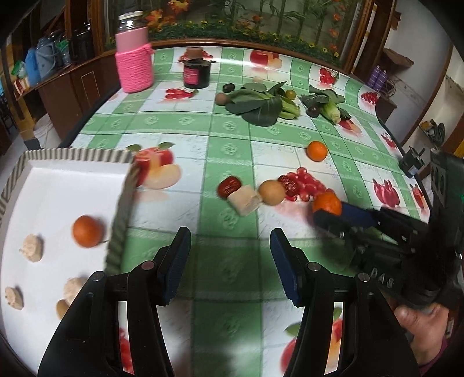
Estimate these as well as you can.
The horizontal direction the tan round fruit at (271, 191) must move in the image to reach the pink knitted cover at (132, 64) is left.
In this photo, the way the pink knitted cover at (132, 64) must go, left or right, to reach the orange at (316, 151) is right.
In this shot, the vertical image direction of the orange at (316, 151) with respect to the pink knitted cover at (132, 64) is down.
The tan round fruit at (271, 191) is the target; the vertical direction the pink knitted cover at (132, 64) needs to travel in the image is down.
